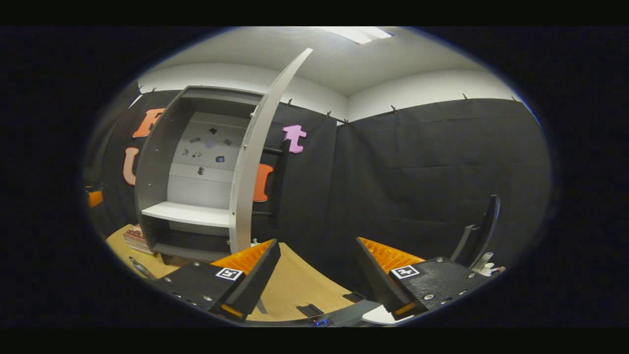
I want to know how far the spot at x=294, y=218 is from the spot at x=299, y=209. Report lengths in cm. Answer: 9
distance camera the cabinet at pixel x=196, y=167
Report lengths in cm. Answer: 64
How much distance lies between the cabinet at pixel x=196, y=167 and the spot at x=193, y=195, point to point, in cm? Answer: 17
